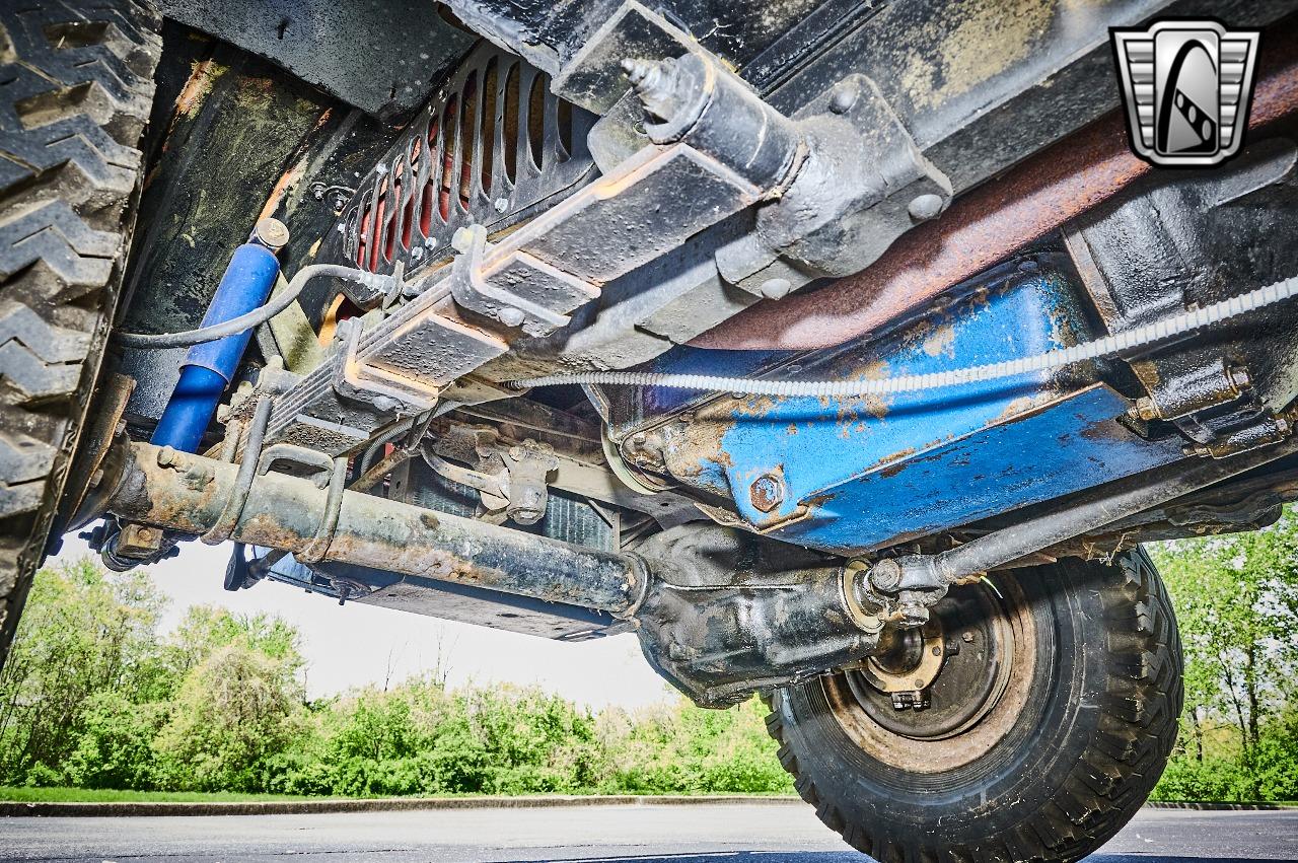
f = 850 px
Check whether the spot at (26, 352) lies at a greater depth than the blue shock absorber. (yes/no)
no
Estimate, in the real 3D scene, the distance from the blue shock absorber at (219, 352) to the spot at (26, 352).
492 mm
From where this photo was taken, how far away is the spot at (1125, 394)?
821 mm
Estimate the distance between the camera and the spot at (802, 148).
646 mm
Please estimate how far the spot at (802, 148) lies from the spot at (1125, 394).
424 mm
